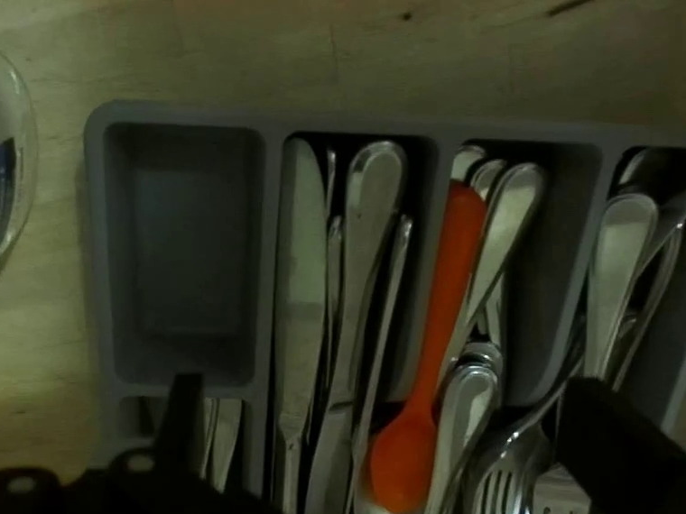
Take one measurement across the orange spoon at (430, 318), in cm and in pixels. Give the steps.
Real span ≈ 15.9 cm
Edge pixels: (390, 512), (459, 183)
Span in the image = √((459 - 390)² + (512 - 183)²) = 336 px
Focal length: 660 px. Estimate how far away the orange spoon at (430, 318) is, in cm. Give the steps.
Depth = focal length × real span / span in the image = 660 × 15.9 / 336 = 31.2 cm
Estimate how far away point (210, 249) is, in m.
0.301
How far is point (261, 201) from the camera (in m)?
0.256
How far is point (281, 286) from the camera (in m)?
0.278
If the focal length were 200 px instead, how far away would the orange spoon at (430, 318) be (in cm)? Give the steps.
Depth = focal length × real span / span in the image = 200 × 15.9 / 336 = 9.5 cm
